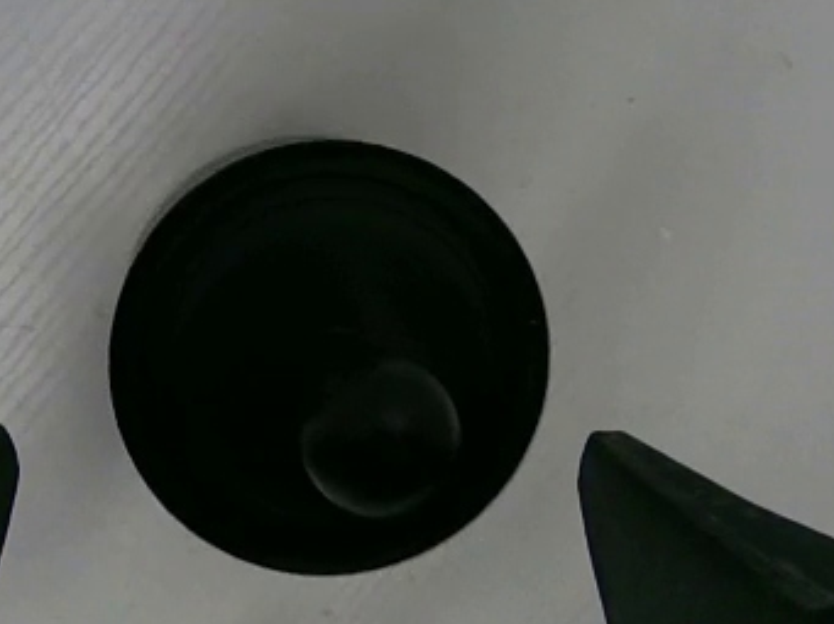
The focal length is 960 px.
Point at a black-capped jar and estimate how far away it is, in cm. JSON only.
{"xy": [331, 356], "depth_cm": 11.5}
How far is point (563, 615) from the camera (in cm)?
26.2
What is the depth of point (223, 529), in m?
0.132
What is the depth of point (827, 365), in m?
0.260
